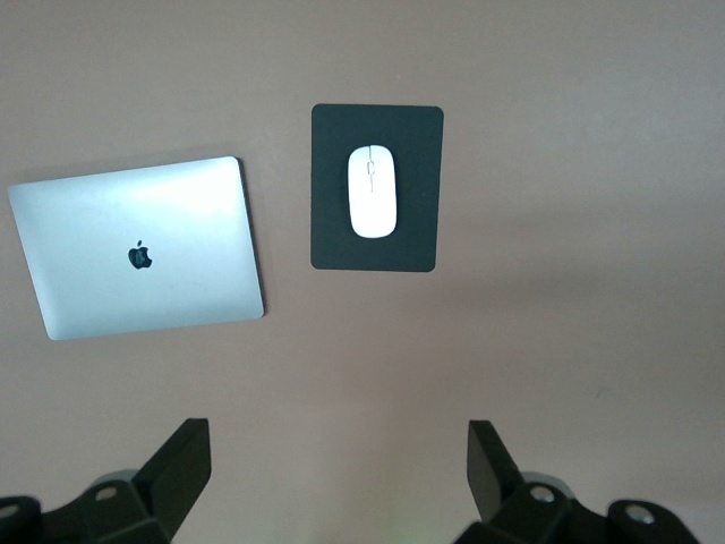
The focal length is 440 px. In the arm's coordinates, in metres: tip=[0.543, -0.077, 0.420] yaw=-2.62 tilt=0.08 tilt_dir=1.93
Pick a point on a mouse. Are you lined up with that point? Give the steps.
Mouse: pixel (372, 190)
Going straight down, the gripper lands at: (362, 270)
Error right in the image ≈ 0.014 m
Error up in the image ≈ 0.103 m
Image right, in the arm's axes = (cos(yaw), sin(yaw)) = (cos(-2.62), sin(-2.62)) = (-0.867, -0.498)
Image up, in the arm's axes = (-sin(yaw), cos(yaw)) = (0.498, -0.867)
Move = error right · image right + error up · image up = 0.014 · (-0.867, -0.498) + 0.103 · (0.498, -0.867) = (0.039, -0.096) m
New position = tip + move = (0.543, -0.077) + (0.039, -0.096) = (0.582, -0.173) m
Distance to move = √(0.039² + (-0.096)²) = 0.104 m
Lined up (within 0.02 m)? 0.104 ≥ 0.02, so no
